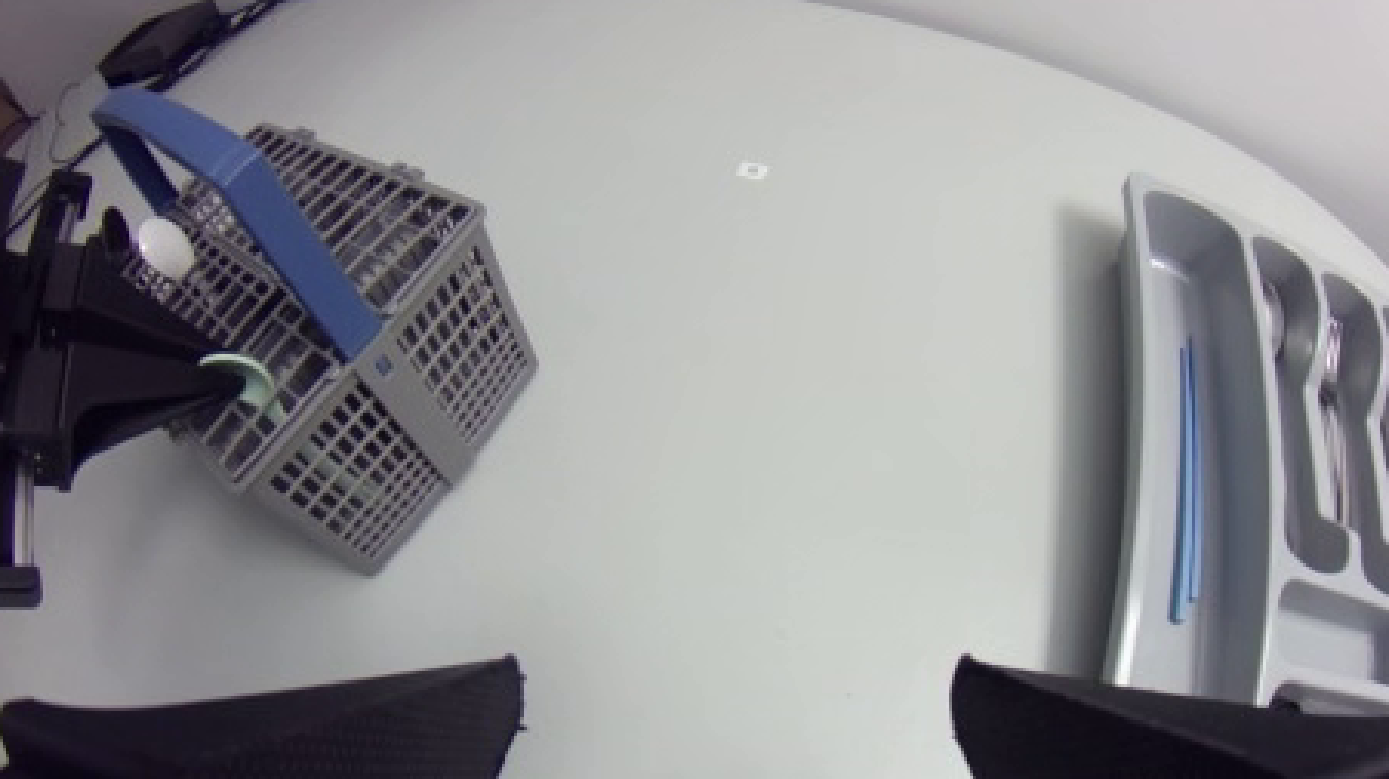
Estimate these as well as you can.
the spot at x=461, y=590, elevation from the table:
0.00 metres
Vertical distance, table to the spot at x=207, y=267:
0.12 metres
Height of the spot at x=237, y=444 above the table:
0.12 metres
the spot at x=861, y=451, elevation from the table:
0.00 metres
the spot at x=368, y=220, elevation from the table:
0.12 metres
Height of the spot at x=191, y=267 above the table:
0.12 metres
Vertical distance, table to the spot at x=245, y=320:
0.12 metres
